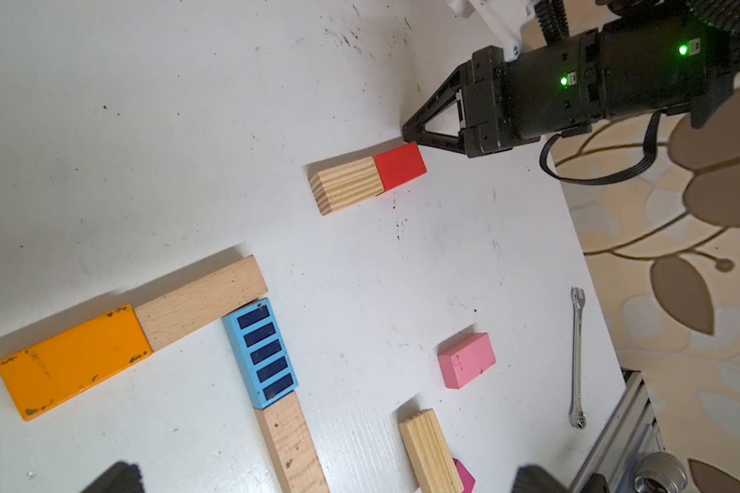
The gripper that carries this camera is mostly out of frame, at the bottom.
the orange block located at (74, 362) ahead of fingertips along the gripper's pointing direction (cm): 8.0
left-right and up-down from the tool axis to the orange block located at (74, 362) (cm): left 12.1; down 3.1
